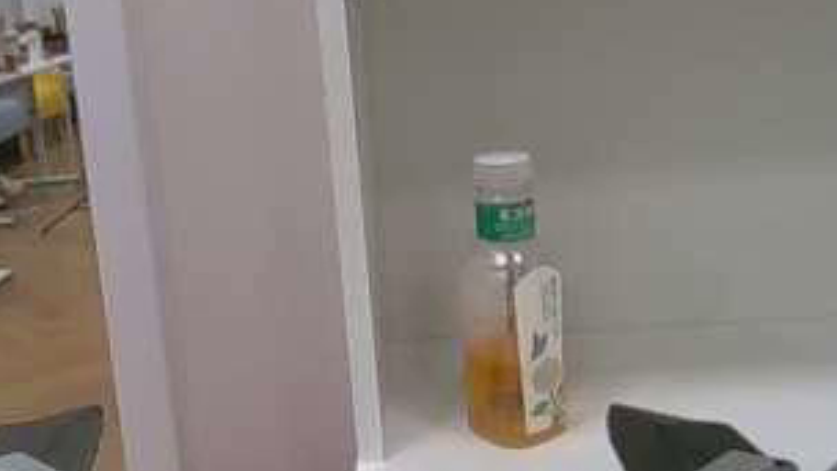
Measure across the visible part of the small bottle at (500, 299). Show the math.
Real size ≈ 6.8 cm
Edge pixels: (460, 301), (559, 297)
Size in the image = √((559 - 460)² + (301 - 297)²) = 99 px
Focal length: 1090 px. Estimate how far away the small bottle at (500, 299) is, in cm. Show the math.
Depth = focal length · real size / size in the image = 1090 · 6.8 / 99 = 74.9 cm
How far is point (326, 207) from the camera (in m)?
0.972
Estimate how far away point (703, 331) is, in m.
0.942
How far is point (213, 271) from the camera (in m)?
1.002
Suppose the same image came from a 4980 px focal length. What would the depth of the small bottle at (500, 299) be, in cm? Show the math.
Depth = focal length · real size / size in the image = 4980 · 6.8 / 99 = 342.1 cm
